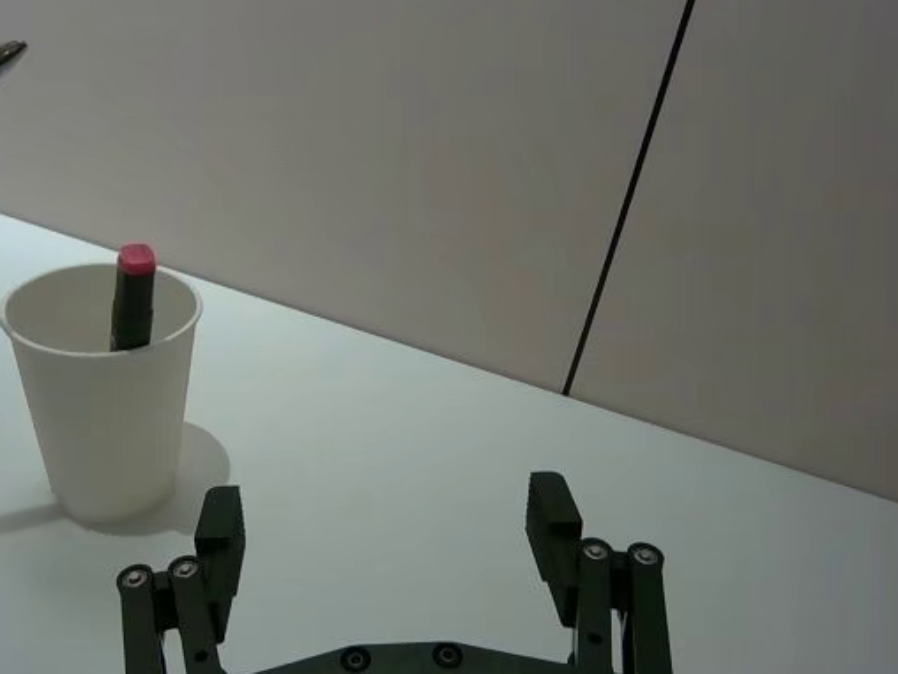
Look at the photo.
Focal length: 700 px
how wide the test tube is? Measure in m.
Not in frame.
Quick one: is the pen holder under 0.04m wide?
Nope.
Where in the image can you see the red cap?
<136, 257>
